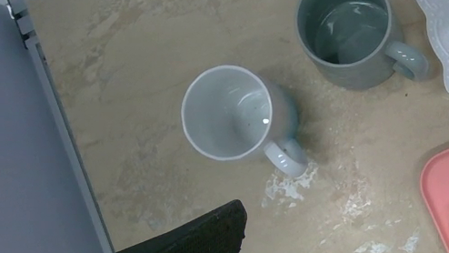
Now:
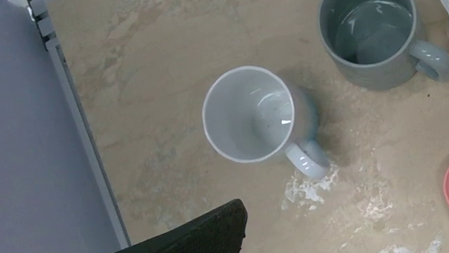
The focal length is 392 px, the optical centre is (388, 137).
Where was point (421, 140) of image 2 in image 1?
[399, 139]
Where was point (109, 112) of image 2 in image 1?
[90, 110]
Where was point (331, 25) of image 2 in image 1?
[310, 26]
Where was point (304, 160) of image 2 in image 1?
[282, 158]
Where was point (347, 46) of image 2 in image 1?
[327, 47]
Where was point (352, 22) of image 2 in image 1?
[331, 22]
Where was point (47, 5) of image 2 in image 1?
[27, 3]
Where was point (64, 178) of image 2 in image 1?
[44, 177]
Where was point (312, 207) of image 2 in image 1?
[292, 205]
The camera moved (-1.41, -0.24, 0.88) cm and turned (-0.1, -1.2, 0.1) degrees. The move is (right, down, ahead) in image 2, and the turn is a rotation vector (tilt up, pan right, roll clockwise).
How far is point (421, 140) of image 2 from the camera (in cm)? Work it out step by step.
Match in image 1: (399, 139)
Lens distortion: small
Corrected for the turn = (399, 139) rotated by (0.1, 1.2, -0.1) degrees = (407, 138)
Shift in x = 407 - 421 = -14 px
Pixels from centre = 407 - 388 = 19 px
Depth = (focal length * move right - pixels from centre * move ahead) / shift = (392 * (-1.41) - 19 * 0.88) / (-14) = (-552.72 - 16.72) / (-14) = -569.44 / (-14) = 40.7 cm
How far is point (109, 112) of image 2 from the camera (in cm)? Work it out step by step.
Match in image 1: (90, 110)
Lens distortion: too large to triangulate
Estimated depth: about 46.1 cm
